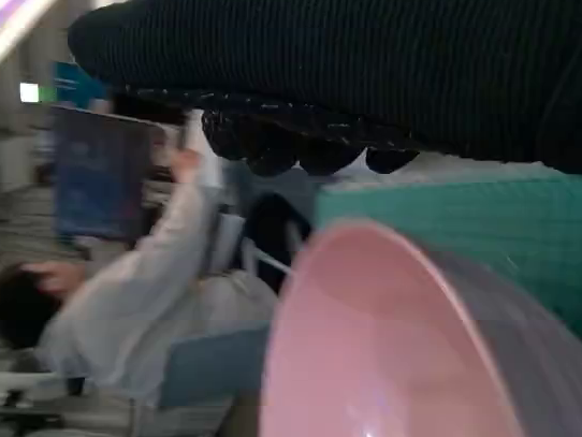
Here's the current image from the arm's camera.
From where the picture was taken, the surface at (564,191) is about 25.4cm away.
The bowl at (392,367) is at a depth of 21.9cm.
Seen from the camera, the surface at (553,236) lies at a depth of 26.0cm.
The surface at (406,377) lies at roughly 21.5cm from the camera.
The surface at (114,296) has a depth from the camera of 97.7cm.
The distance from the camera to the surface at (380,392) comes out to 22.6cm.
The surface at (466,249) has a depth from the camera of 32.4cm.
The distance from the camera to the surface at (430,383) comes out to 20.3cm.
